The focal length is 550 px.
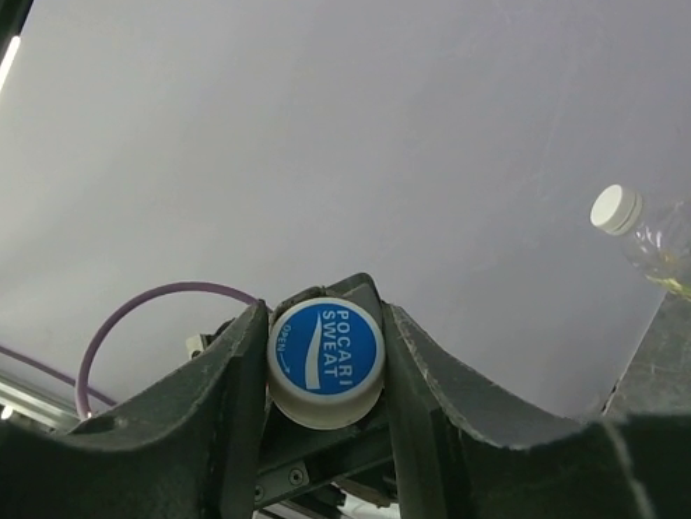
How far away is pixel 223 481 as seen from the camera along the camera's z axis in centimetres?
8.9

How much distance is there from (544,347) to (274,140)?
48.3 centimetres

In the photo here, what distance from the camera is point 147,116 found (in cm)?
74.3

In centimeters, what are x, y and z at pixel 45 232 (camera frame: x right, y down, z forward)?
(-42.6, -3.8, 76.1)

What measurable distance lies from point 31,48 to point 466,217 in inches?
25.48

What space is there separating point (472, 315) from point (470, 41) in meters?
0.381

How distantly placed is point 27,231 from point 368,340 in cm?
77.4

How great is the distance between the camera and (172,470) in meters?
0.062

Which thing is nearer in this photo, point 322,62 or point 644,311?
point 322,62

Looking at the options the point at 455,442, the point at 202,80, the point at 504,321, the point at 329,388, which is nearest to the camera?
the point at 455,442

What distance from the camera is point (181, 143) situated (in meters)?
0.748

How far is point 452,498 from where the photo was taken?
0.232ft

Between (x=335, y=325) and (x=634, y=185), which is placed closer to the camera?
(x=335, y=325)

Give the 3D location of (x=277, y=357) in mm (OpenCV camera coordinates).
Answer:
(-17, 24, 136)

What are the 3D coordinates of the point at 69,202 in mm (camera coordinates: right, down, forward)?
(-389, -81, 756)

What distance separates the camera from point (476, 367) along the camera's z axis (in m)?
0.795

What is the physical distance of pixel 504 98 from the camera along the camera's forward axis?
0.749 meters

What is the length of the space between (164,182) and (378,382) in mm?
686

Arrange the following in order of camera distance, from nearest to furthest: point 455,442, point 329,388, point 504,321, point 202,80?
point 455,442 < point 329,388 < point 202,80 < point 504,321

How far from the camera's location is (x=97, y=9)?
0.723 m

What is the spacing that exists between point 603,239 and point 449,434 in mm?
788

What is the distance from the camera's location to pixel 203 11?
0.727 metres

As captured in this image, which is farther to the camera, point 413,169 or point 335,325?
point 413,169
